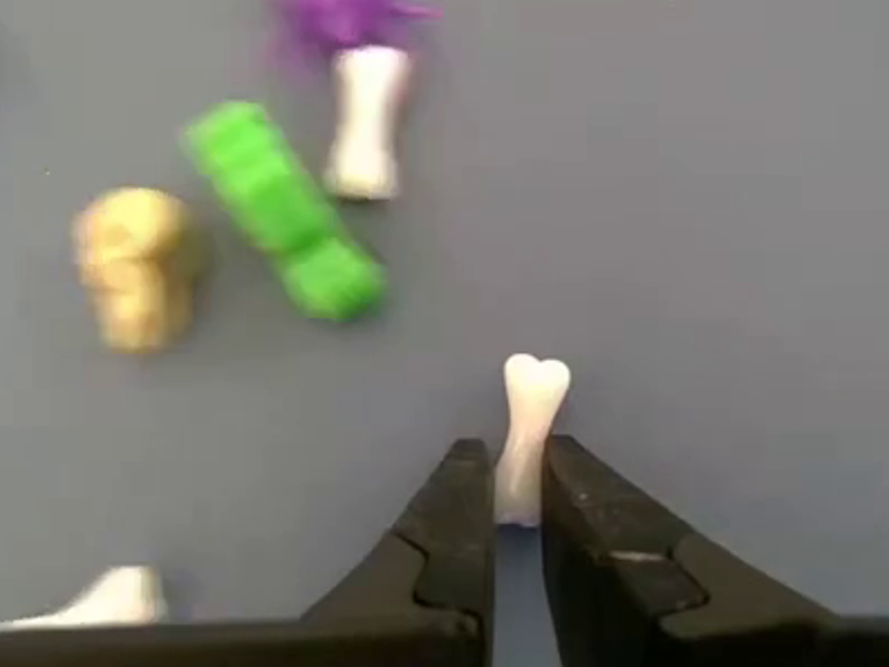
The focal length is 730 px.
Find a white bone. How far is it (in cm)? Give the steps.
Location: (536, 377)
Edges: (524, 525), (538, 362)
Apparent size = sqrt((538 - 524)^2 + (525 - 362)^2) = 164 px
Actual size: about 2.4 cm
Distance = focal length * actual size / apparent size = 730 * 2.4 / 164 = 10.7 cm
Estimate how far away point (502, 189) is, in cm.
11.8
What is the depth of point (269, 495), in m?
0.112
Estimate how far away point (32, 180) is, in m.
0.122
